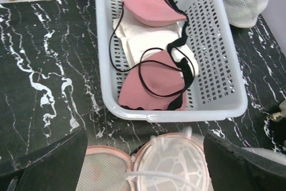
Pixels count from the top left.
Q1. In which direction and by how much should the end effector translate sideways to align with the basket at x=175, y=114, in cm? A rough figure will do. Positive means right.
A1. 4

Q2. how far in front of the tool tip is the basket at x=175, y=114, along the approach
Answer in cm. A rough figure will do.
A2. 10

